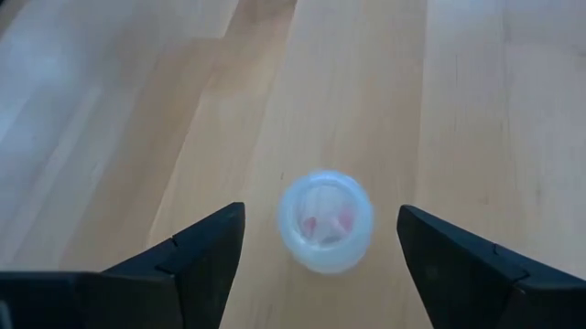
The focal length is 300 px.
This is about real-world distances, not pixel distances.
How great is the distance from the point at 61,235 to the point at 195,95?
119mm

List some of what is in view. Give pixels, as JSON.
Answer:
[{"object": "small whitish medicine bottle", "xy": [326, 220]}]

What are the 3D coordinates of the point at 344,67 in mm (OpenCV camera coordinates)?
(32, -65, 193)

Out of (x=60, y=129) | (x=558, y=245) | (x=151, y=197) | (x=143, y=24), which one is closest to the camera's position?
(x=558, y=245)

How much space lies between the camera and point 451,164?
0.518 ft

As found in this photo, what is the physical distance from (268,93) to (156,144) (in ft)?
0.264

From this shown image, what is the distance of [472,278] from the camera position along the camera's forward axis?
68 mm

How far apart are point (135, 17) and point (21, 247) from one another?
0.622ft

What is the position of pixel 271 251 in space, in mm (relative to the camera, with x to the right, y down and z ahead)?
(-13, 44, 154)

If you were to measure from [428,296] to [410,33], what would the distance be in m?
0.172

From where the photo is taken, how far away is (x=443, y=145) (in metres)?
0.162

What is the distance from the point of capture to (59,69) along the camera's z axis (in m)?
0.234

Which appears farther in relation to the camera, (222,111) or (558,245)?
(222,111)

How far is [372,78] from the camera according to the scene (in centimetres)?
18.7

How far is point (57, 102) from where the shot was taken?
221 millimetres

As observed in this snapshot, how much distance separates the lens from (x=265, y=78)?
0.199 metres

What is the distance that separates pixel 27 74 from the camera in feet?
0.782
